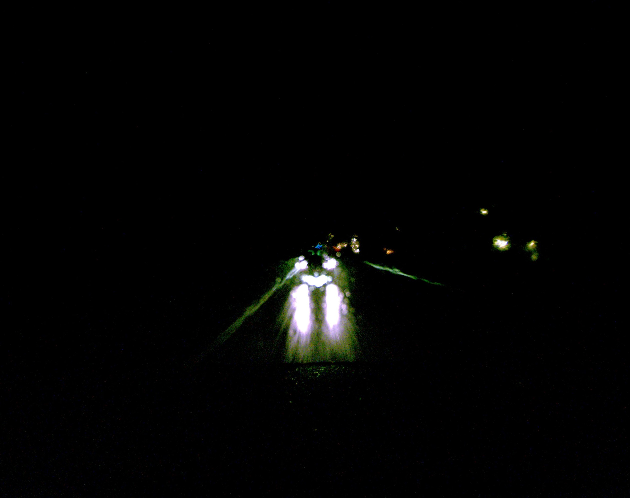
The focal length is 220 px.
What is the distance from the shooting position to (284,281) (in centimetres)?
1101

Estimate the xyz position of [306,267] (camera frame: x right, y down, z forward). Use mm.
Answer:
(-497, 819, 11067)

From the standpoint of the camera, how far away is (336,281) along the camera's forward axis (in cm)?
1135

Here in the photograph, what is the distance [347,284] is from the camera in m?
10.2

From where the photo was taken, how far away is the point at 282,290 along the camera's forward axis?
912cm

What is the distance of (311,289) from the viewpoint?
35.1ft

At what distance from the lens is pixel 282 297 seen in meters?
7.87

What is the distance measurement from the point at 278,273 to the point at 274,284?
3.45 meters

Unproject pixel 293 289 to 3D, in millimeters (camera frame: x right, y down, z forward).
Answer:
(-977, 1600, 9284)

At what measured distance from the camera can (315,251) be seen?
1237 cm

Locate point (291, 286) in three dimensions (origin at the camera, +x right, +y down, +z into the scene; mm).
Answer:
(-1169, 1615, 10294)

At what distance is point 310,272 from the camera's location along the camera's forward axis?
10.7 metres

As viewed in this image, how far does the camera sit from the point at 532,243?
2773 inches

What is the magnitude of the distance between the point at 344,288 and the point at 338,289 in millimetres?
244

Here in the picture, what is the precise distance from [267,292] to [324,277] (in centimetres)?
334
